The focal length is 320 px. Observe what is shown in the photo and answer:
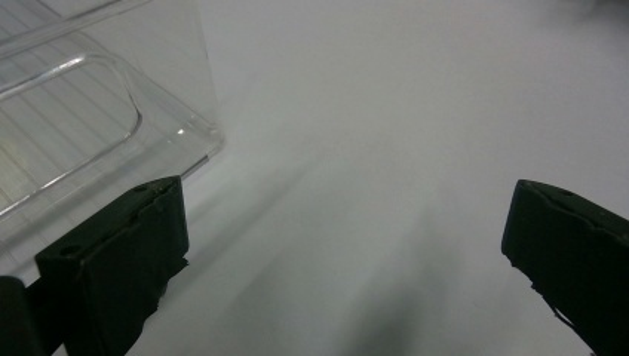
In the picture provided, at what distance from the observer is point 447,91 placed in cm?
19.9

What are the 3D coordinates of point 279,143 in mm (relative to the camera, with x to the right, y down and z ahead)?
(-18, -18, 163)

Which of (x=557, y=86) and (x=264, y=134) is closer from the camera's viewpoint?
(x=264, y=134)

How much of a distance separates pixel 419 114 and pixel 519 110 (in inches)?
2.60

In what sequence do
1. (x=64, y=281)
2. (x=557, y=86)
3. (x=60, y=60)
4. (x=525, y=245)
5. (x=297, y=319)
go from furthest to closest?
(x=557, y=86) → (x=60, y=60) → (x=297, y=319) → (x=525, y=245) → (x=64, y=281)

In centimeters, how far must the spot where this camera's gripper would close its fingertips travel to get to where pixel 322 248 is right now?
3.0

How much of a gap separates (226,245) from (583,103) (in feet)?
0.764

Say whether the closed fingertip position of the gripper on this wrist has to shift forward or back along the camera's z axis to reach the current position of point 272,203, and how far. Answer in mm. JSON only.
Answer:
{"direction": "forward", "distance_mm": 29}

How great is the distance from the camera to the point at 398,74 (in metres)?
0.203

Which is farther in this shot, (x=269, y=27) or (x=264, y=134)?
(x=269, y=27)

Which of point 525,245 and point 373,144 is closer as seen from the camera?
point 525,245

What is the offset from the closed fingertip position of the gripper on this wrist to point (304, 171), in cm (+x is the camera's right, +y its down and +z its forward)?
(-1.4, -1.1, 4.1)

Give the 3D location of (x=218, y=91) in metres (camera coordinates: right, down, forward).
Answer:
(-0.054, -0.049, 0.181)

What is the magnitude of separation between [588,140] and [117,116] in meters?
0.260

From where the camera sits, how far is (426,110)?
18.7cm

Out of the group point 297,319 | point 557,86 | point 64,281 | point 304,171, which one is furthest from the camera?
point 557,86

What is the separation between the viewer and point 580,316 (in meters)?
0.068

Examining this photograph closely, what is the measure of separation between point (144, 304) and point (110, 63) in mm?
172

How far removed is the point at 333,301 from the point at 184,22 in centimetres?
20.2

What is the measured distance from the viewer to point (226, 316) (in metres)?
0.115

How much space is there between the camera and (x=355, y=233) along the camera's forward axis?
138mm

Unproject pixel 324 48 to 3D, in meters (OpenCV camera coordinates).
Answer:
(0.006, -0.086, 0.213)

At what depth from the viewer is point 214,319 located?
114mm

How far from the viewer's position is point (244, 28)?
218 millimetres

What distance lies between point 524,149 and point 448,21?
12.7 cm

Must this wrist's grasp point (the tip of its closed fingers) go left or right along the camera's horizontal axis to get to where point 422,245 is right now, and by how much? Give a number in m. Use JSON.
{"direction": "right", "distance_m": 0.037}

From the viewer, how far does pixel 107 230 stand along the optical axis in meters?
0.062
